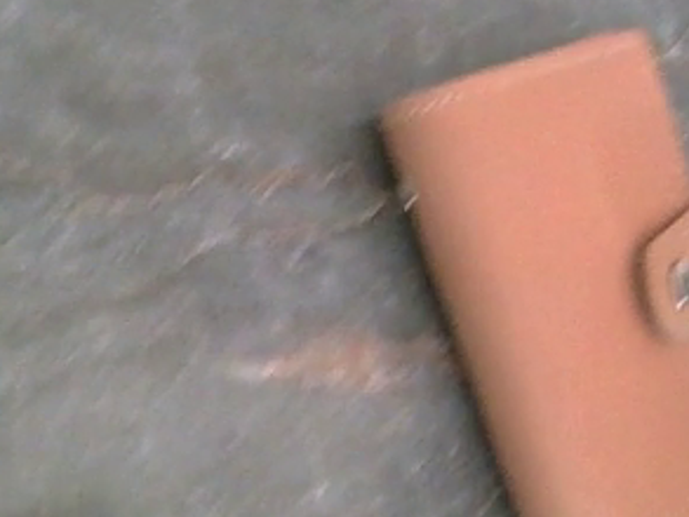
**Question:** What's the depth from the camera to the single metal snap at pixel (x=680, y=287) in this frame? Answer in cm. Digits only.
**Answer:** 18.9

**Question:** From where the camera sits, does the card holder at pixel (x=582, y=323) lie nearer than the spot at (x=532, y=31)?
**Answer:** Yes

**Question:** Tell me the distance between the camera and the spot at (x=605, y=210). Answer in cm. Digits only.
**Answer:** 18.3

